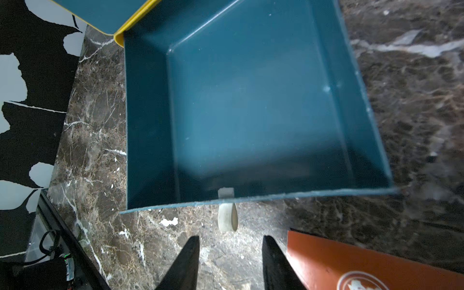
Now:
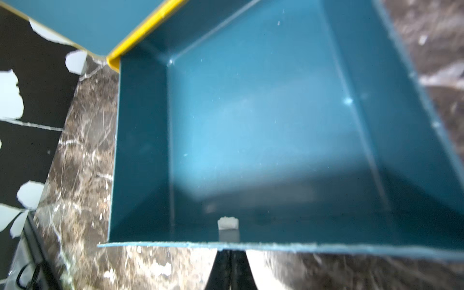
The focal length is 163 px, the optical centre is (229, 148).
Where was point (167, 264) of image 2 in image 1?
[175, 218]
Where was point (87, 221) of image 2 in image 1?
[99, 192]
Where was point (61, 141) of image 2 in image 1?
[66, 123]
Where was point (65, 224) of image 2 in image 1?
[79, 196]
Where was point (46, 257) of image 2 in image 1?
[63, 226]
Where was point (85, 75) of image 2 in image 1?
[84, 57]
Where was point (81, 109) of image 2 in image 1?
[84, 91]
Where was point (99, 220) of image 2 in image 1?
[111, 188]
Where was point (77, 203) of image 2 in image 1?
[89, 177]
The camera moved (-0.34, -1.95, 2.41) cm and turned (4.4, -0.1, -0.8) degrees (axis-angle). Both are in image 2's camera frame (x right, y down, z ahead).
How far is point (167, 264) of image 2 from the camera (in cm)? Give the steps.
Match in image 1: (175, 218)
Lens distortion: small, but non-square pixels can throw off triangulation
Depth by eye ≈ 16.7 cm
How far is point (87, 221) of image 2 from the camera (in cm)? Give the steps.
Match in image 1: (99, 192)
Lens distortion: small, but non-square pixels can throw off triangulation
Depth by eye ≈ 26.8 cm
